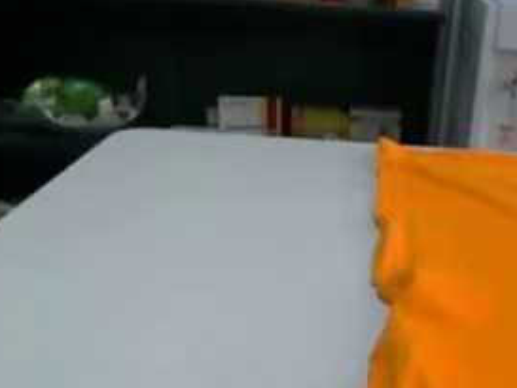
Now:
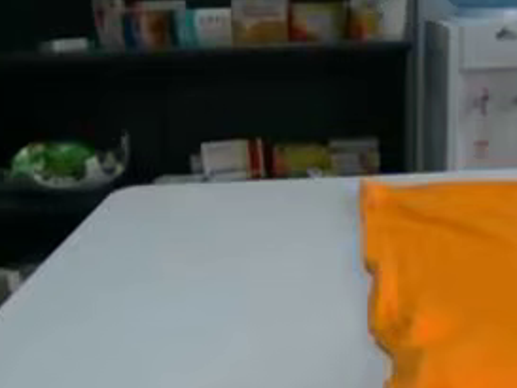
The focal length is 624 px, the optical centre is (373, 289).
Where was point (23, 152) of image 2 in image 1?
[36, 85]
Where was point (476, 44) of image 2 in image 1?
[513, 24]
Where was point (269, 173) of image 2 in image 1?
[286, 133]
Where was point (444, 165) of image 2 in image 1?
[466, 144]
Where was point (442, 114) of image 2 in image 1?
[469, 93]
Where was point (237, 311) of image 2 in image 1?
[230, 272]
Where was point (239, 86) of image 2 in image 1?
[264, 41]
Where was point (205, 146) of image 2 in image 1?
[222, 100]
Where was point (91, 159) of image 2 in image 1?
[105, 101]
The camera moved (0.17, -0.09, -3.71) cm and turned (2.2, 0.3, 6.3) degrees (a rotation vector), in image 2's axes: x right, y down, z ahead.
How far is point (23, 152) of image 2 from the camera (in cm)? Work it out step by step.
Same point in image 1: (36, 85)
Lens distortion: small
Corrected for the turn = (36, 85) rotated by (-2.2, -0.3, -6.3) degrees = (16, 148)
Shift in x = 16 - 23 = -7 px, too small to triangulate
Estimated depth ≈ 166.1 cm
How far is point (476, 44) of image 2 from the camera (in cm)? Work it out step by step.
Same point in image 1: (513, 24)
Lens distortion: small
Corrected for the turn = (513, 24) rotated by (-2.2, -0.3, -6.3) degrees = (479, 39)
Shift in y = 39 - 44 = -5 px, too small to triangulate
Estimated depth ≈ 149.0 cm
